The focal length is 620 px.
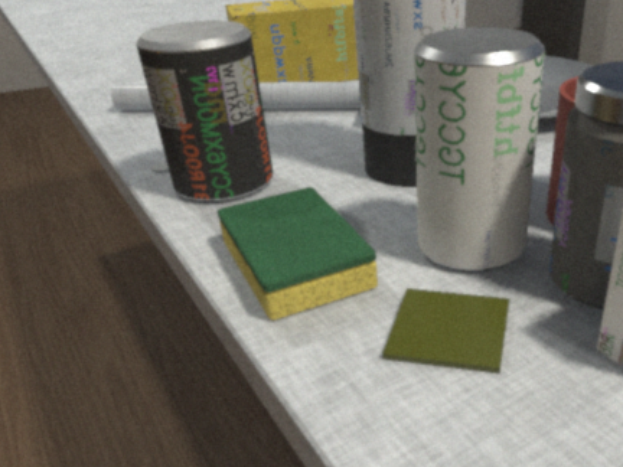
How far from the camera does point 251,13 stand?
2.154 feet

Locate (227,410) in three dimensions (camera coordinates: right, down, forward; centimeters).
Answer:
(-16.7, 35.9, 126.9)

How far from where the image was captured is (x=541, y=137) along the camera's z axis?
1.688ft

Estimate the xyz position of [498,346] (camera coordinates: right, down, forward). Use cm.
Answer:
(8.9, 5.4, 28.3)

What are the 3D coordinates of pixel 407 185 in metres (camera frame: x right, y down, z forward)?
(0.072, -0.036, 0.454)

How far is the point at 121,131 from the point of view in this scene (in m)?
0.616

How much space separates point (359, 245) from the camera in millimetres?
339

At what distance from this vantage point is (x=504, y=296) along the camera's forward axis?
324mm

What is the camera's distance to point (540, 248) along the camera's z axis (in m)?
0.362

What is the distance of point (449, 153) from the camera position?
0.315 m

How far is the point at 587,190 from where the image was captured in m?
0.277

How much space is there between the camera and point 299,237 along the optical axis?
0.355 metres

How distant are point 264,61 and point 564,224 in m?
0.452

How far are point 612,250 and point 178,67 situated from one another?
283 mm

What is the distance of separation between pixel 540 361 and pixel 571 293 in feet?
0.166
